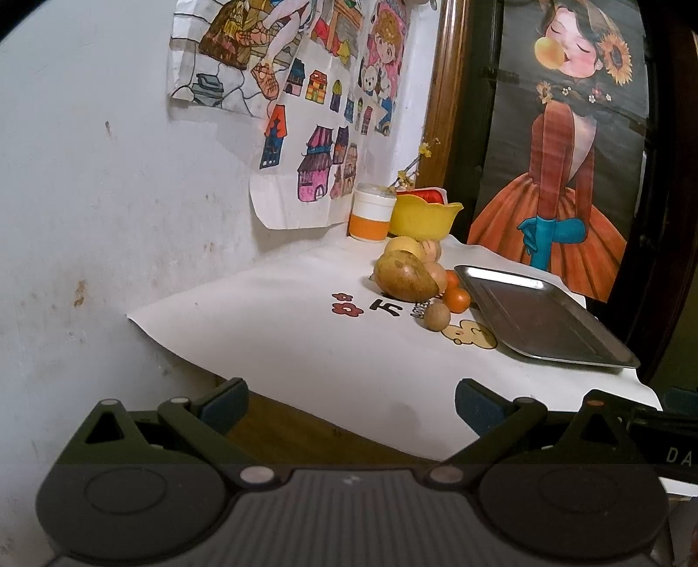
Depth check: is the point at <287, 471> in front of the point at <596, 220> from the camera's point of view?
Yes.
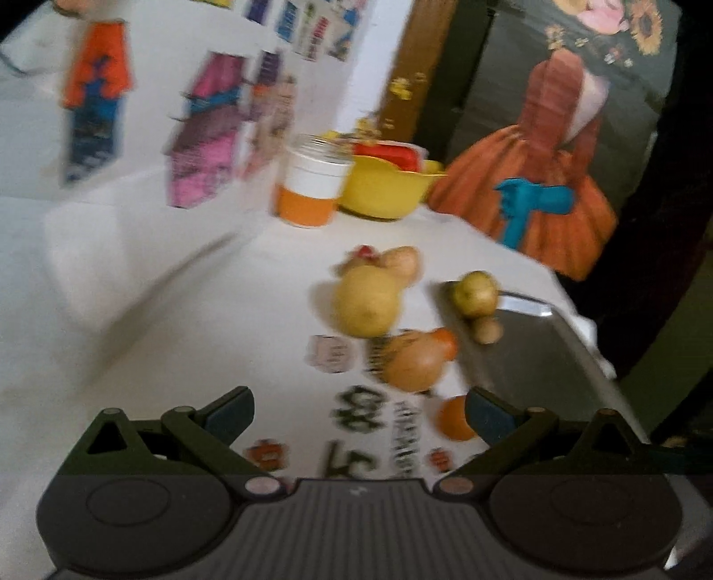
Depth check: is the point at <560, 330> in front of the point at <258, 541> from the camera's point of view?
No.
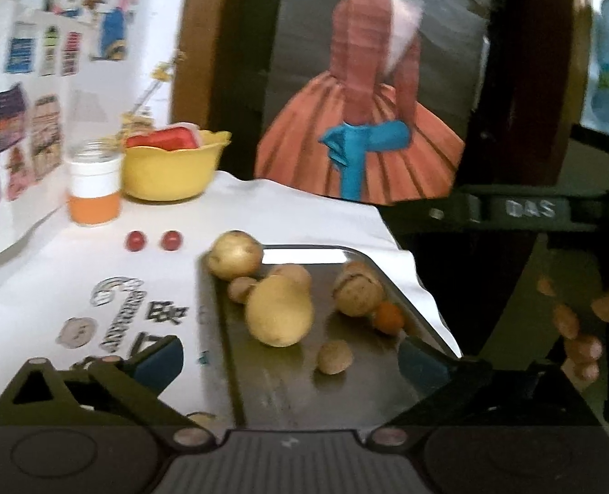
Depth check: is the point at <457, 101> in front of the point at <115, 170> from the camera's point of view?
No.
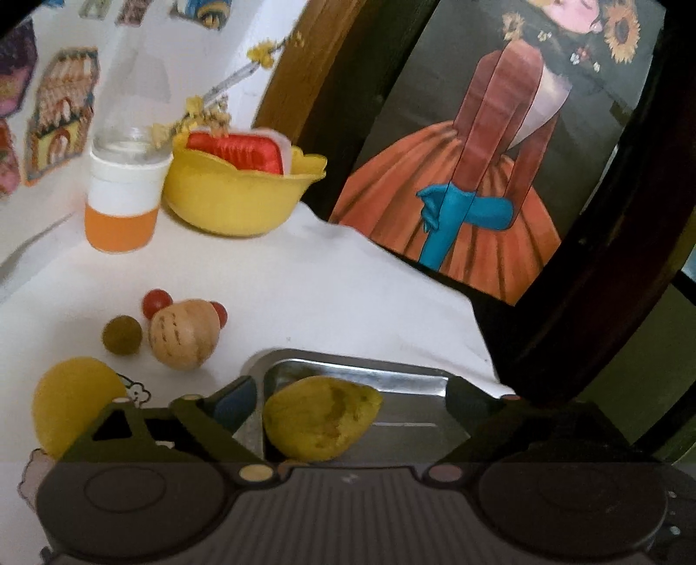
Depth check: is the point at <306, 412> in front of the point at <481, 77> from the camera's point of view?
Yes.
